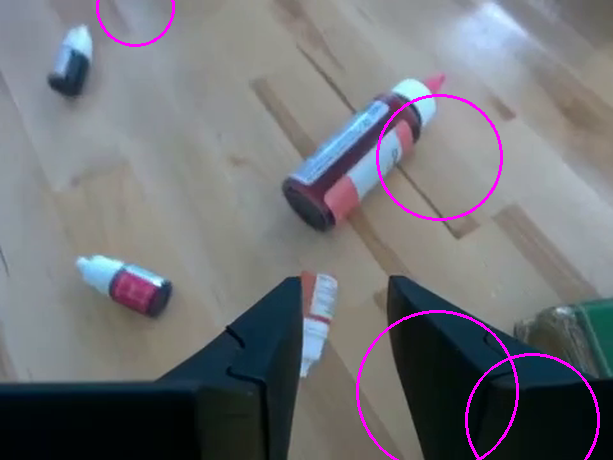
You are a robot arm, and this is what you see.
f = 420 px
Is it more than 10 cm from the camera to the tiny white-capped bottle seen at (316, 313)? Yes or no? yes
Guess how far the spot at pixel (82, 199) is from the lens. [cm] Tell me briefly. Somewhere near 23.1 cm.
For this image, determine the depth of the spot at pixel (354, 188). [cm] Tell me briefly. That's 20.2 cm.
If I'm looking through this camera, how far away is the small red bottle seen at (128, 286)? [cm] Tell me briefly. 19.4 cm.
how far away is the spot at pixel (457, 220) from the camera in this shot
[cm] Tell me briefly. Somewhere near 22.6 cm.
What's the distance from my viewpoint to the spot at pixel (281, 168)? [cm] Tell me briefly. The camera is 23.9 cm from the spot at pixel (281, 168).
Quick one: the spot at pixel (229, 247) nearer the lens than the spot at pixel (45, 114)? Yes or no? yes
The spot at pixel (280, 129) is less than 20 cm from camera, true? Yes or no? no
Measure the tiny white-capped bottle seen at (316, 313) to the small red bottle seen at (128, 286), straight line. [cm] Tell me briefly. About 8.8 cm apart.
